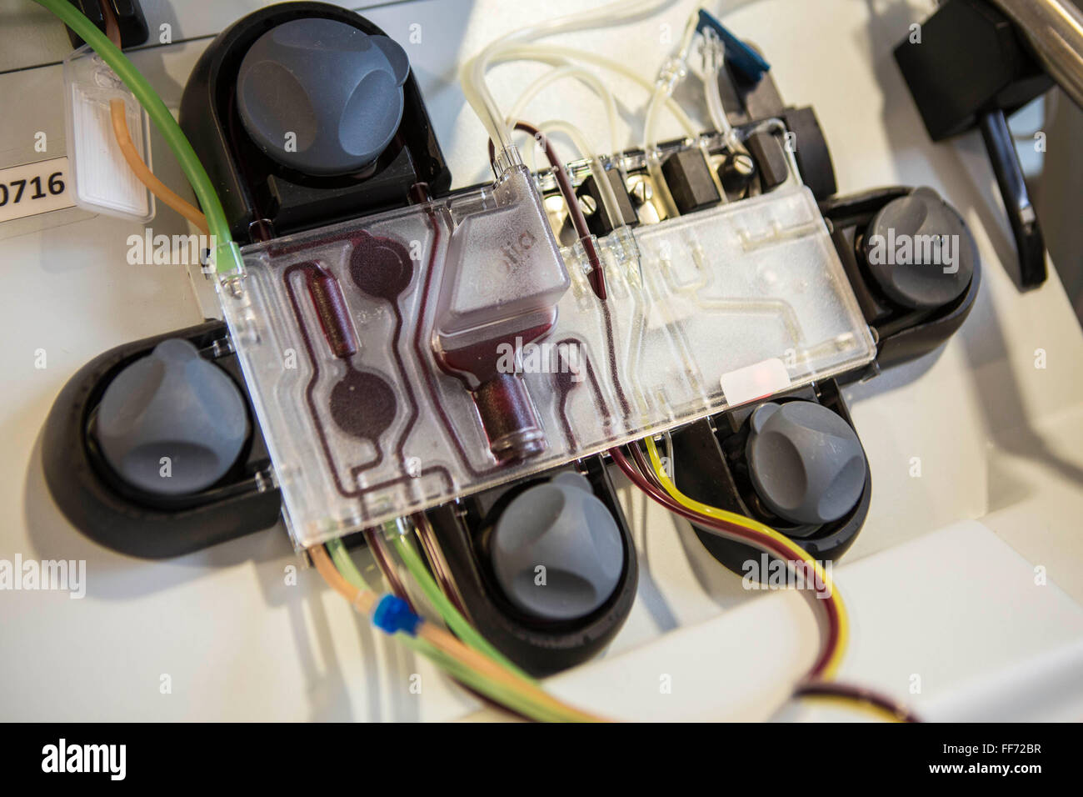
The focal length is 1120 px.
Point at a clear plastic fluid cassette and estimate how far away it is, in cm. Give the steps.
Pixel: (519, 343)
Edges: (248, 386), (849, 288)
Size in the image = √((849 − 248)² + (386 − 288)²) = 609 px
Physical size ≈ 19.0 cm
Distance = focal length × physical size ÷ size in the image = 1120 × 19.0 ÷ 609 = 34.9 cm
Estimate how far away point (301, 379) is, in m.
0.338
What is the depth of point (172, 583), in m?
0.342
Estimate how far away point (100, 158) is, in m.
0.351
